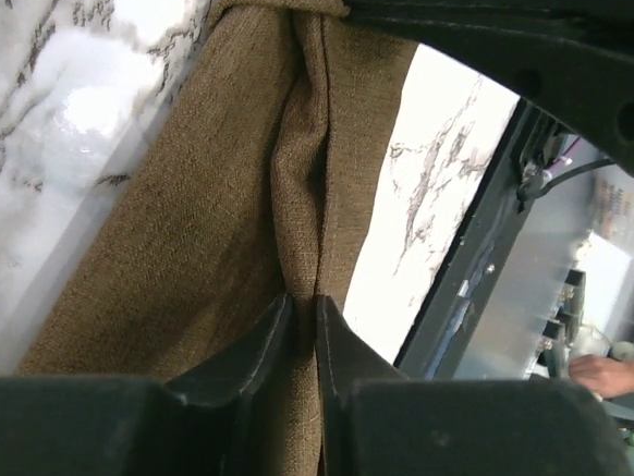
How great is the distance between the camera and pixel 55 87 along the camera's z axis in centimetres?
10.8

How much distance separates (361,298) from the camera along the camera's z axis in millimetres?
250

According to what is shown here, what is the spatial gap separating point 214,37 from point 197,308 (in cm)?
8.8

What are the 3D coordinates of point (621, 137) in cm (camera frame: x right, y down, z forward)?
(6.4, -2.1, 8.8)

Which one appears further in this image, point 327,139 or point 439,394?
point 327,139

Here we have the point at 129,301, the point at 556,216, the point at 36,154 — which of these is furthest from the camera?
the point at 556,216

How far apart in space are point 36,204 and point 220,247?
0.182 ft

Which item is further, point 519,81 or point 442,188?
point 442,188

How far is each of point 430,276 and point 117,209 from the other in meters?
0.246

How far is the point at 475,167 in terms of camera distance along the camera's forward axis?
32.7cm

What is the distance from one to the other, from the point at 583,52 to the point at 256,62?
9.2 cm

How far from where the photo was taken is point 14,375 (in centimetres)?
11.7

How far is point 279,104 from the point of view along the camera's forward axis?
153mm

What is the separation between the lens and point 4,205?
0.350 ft

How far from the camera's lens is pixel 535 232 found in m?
0.516

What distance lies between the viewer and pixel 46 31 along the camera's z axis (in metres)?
0.104

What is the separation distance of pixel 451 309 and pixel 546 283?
37.4 cm

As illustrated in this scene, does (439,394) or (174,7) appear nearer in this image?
(439,394)

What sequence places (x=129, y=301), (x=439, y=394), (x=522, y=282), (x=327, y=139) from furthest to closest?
1. (x=522, y=282)
2. (x=327, y=139)
3. (x=129, y=301)
4. (x=439, y=394)

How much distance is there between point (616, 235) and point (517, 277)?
15.75 inches

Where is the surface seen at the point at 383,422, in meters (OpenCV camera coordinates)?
(0.005, 0.014, 0.032)

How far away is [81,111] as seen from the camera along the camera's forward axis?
0.375 ft

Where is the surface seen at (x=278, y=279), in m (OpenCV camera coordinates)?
(-0.015, 0.017, 0.171)
